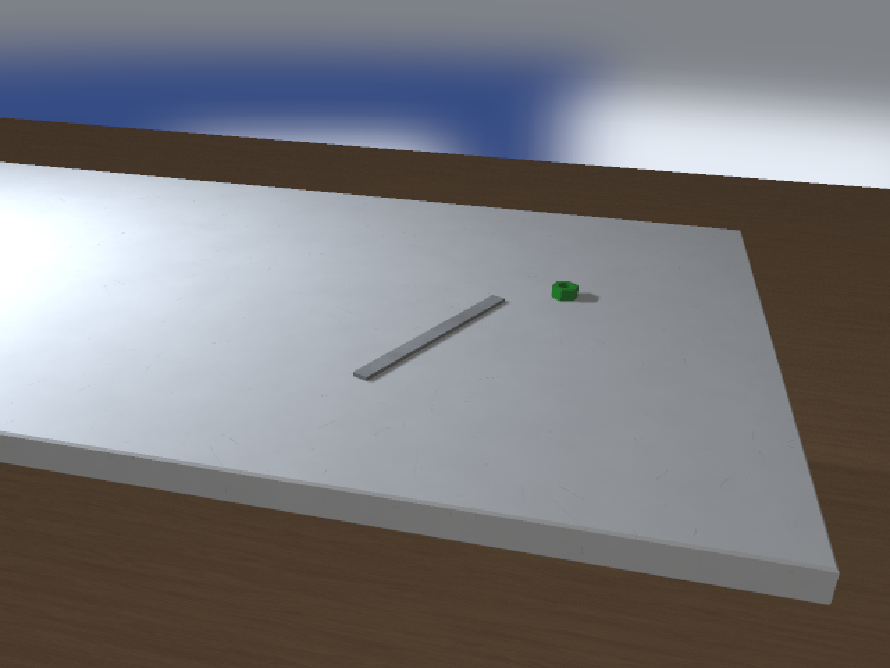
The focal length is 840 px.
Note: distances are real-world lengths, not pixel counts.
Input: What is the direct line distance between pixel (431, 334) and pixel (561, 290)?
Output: 17.2 centimetres
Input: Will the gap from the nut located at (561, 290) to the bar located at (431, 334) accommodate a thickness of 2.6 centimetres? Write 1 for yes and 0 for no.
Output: 1
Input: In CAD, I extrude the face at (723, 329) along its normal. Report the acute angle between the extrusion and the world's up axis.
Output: 0 degrees
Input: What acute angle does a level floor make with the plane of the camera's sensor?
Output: 65 degrees
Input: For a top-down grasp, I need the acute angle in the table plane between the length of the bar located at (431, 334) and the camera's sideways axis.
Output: 55 degrees
